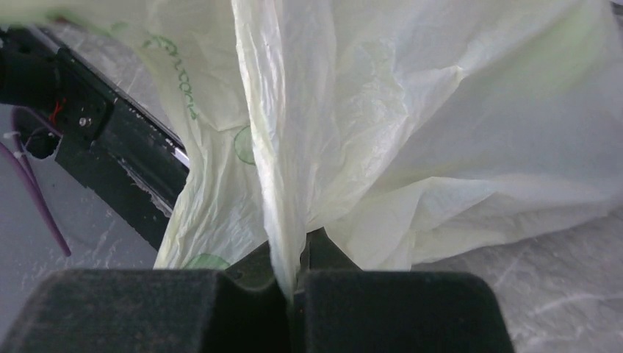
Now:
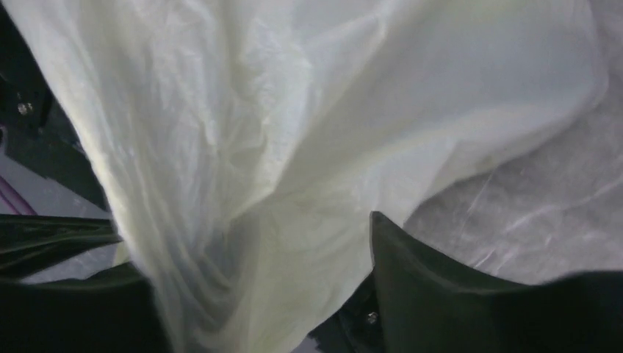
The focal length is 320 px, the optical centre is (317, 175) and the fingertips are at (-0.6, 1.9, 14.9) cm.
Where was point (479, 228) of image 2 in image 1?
[506, 305]
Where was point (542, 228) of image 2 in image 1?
[574, 316]
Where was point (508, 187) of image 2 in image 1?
[540, 267]
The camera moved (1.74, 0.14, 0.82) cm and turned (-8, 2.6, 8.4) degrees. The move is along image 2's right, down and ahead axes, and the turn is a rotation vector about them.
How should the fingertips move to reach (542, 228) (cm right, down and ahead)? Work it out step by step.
Same point in image 1: (574, 316)
Lens distortion: small, but the parallax is too slight for a reliable depth
Estimated depth ~ 26.5 cm
Right of the camera ~ 18.9 cm
Down from the camera ~ 4.5 cm
From the fingertips = (right, down, depth) - fingertips = (18.9, 4.5, 26.5) - (-0.6, 1.9, 14.9) = (19.5, 2.6, 11.6) cm
Between the fingers? no
